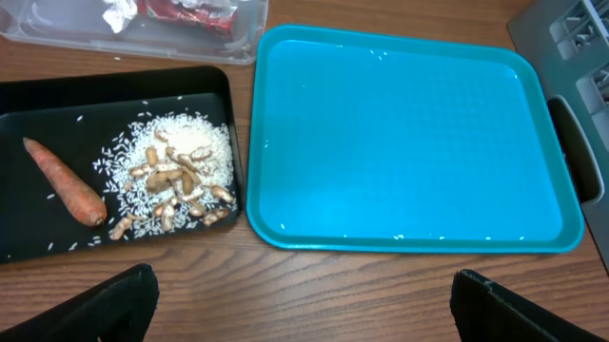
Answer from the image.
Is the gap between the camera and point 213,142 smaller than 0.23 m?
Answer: No.
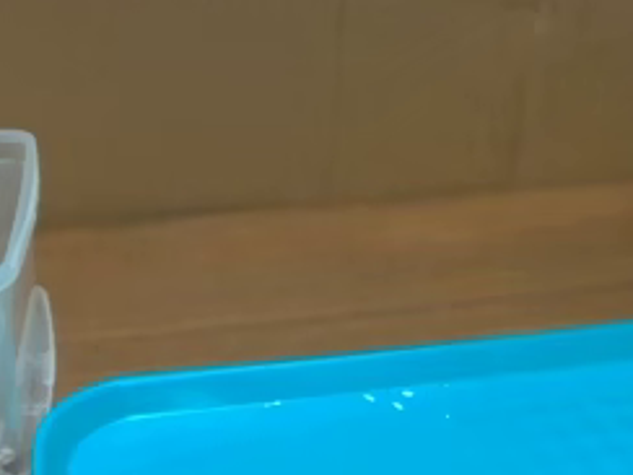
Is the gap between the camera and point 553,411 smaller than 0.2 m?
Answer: No.
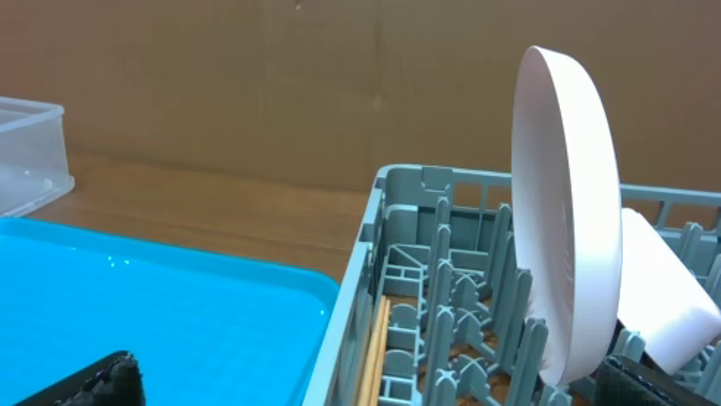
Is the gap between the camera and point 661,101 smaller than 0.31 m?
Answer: No.
